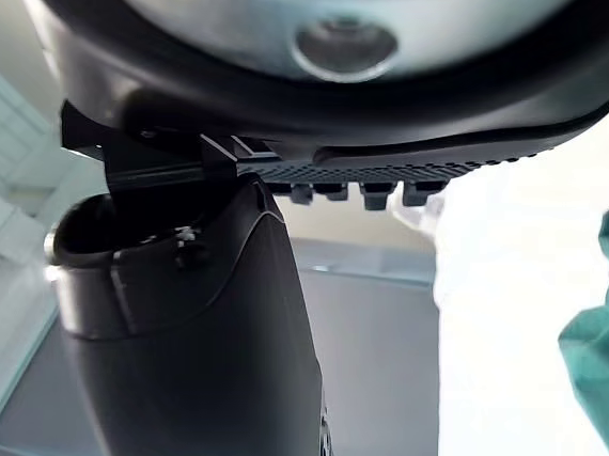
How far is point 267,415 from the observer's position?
6.2cm

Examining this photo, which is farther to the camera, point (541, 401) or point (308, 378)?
point (541, 401)

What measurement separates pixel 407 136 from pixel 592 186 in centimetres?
34.6

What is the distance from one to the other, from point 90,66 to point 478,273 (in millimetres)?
627

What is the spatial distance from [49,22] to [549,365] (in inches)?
16.83

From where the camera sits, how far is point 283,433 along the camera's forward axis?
67mm

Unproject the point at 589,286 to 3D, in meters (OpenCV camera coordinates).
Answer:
(0.258, 0.053, 0.278)

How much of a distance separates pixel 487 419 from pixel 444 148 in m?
0.523

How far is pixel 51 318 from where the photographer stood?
5.964 feet

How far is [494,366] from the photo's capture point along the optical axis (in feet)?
1.475

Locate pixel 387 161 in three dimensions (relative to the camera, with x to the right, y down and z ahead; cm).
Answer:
(1.9, -1.5, 7.3)

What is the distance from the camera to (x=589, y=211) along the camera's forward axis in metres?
0.290

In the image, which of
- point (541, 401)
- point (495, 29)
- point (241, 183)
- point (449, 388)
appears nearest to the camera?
point (495, 29)

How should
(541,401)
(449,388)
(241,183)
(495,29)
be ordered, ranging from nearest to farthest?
1. (495,29)
2. (241,183)
3. (541,401)
4. (449,388)

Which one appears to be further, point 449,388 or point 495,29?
point 449,388

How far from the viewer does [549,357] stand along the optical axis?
32.0 cm

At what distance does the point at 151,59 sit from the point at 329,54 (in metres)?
0.026

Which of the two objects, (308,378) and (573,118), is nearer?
(573,118)

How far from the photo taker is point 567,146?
1.087ft

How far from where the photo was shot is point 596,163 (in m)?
0.287

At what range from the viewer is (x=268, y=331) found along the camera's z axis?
0.202ft

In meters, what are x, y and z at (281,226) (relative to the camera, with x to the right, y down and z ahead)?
(-0.005, 0.000, 0.073)
